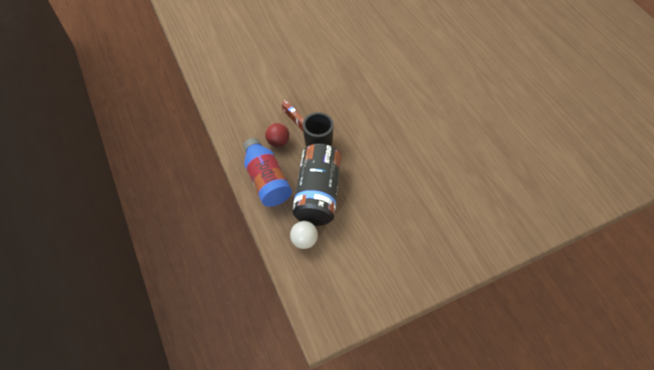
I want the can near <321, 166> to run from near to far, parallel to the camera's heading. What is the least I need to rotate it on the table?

7 degrees

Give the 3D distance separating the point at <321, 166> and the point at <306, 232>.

109mm

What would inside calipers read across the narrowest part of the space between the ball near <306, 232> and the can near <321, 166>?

5mm

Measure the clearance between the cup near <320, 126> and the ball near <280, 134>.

25mm

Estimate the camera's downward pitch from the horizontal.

59 degrees

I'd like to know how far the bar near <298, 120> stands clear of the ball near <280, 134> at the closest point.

27mm

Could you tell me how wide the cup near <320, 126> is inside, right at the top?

44mm

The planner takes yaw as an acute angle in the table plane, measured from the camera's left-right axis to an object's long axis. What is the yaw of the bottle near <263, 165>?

65 degrees

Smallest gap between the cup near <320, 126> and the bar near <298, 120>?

6mm

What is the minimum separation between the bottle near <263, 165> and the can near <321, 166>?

8mm

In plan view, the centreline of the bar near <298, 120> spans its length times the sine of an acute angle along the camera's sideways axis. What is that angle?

37 degrees

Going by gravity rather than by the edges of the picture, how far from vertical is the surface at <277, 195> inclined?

0 degrees

